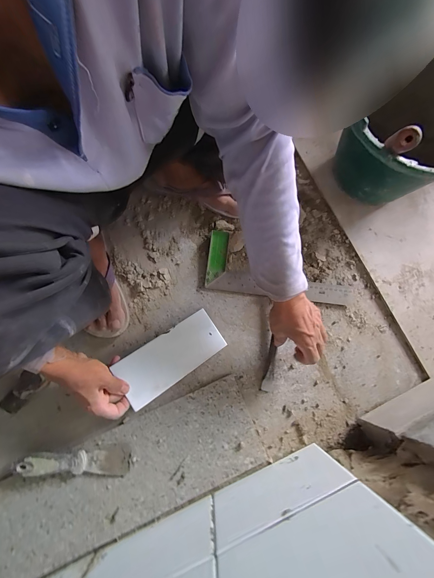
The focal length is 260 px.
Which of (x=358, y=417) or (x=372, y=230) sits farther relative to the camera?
(x=372, y=230)

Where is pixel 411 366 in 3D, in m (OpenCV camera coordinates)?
(0.379, 0.152, 0.502)

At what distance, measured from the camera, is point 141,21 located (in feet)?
0.58

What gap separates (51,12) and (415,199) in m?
0.69

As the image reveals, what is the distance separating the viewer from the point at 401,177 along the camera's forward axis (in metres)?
0.43

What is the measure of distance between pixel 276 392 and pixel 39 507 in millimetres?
428

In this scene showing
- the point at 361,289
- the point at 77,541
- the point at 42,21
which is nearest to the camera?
the point at 42,21

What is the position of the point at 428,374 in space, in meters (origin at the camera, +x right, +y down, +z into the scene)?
(0.403, 0.164, 0.493)

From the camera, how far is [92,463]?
0.42 metres

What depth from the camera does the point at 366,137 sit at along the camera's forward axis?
41.4cm

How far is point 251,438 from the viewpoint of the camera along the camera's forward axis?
1.491 feet

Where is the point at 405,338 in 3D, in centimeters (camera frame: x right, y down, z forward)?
(37.3, 9.8, 51.1)

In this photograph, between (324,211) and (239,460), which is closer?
(239,460)

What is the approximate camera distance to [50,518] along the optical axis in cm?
40.9

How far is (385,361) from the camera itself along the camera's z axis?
50.6 centimetres

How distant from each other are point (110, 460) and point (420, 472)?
0.45 metres

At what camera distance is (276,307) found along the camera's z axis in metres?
0.40

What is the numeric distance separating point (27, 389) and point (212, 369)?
1.044 feet

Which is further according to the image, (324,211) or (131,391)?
(324,211)

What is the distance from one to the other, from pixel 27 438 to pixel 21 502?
9.0 centimetres

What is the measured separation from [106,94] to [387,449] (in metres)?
0.58

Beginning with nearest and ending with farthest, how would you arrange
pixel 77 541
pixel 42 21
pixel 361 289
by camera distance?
1. pixel 42 21
2. pixel 77 541
3. pixel 361 289

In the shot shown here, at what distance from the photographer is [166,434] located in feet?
1.48
